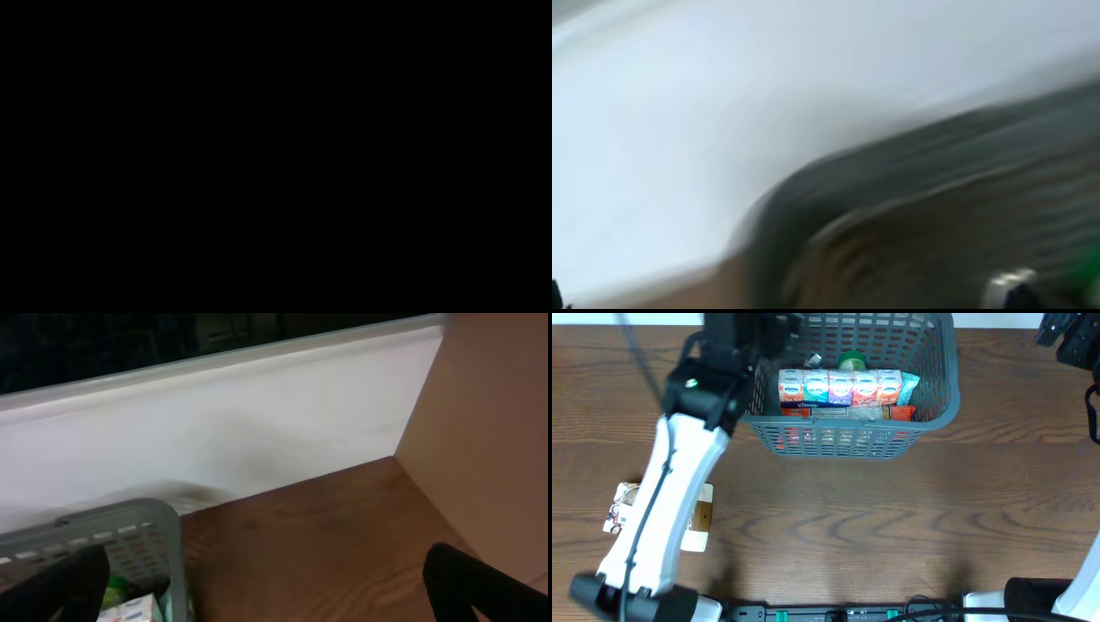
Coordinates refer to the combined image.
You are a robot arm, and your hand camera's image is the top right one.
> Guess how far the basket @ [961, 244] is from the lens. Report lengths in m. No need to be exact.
approximately 0.35 m
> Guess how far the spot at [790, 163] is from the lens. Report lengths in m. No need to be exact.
approximately 0.50 m
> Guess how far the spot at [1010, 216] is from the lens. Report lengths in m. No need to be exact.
approximately 0.34 m
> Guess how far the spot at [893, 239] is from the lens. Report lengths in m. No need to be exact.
approximately 0.33 m
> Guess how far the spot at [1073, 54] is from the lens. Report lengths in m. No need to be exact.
approximately 0.45 m
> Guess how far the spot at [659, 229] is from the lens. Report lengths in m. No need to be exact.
approximately 0.55 m
